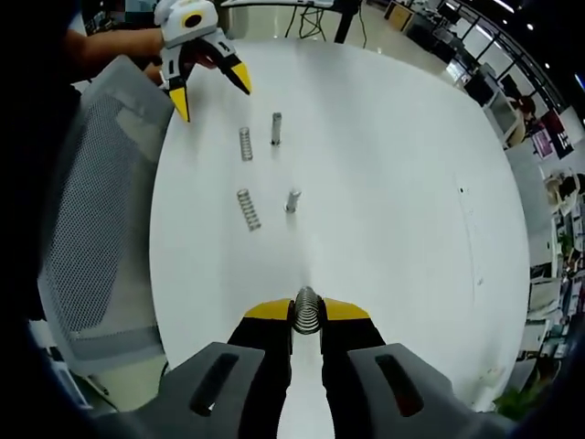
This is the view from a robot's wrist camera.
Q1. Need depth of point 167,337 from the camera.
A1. Approximately 0.178 meters.

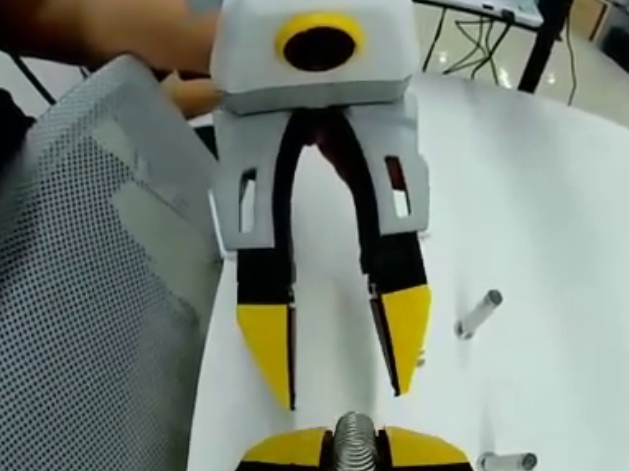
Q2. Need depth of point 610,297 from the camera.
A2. Approximately 0.247 meters.

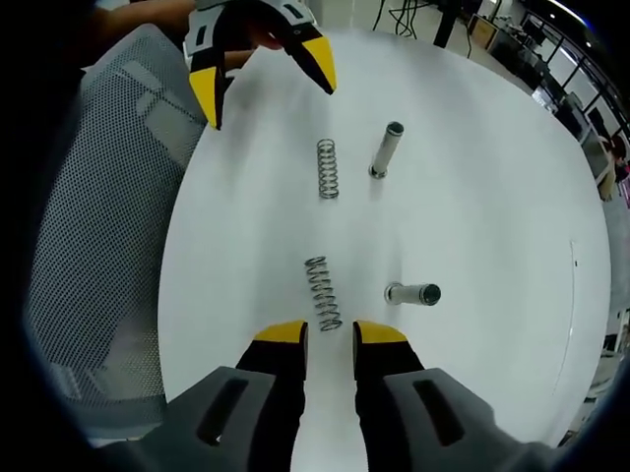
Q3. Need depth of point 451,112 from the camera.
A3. Approximately 0.202 meters.

